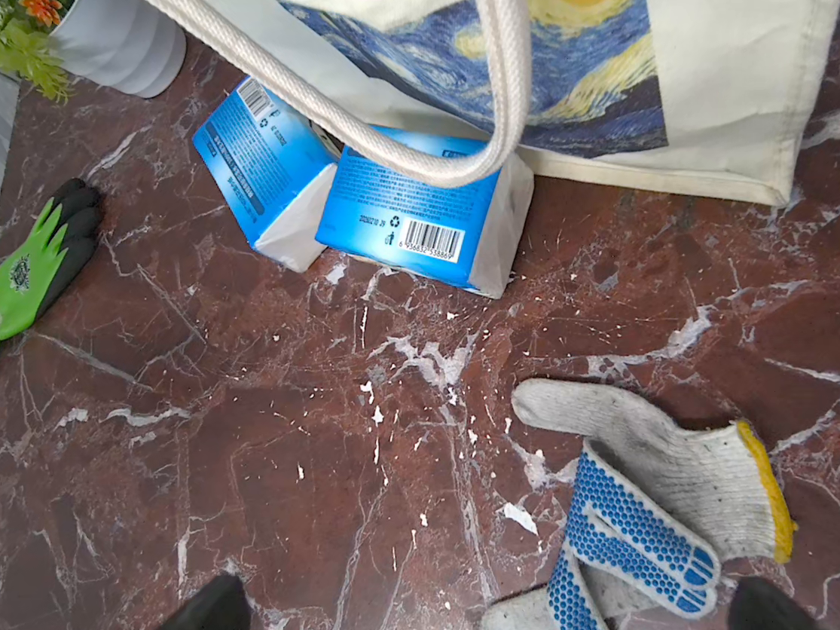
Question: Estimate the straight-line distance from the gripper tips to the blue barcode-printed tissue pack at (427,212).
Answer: About 267 mm

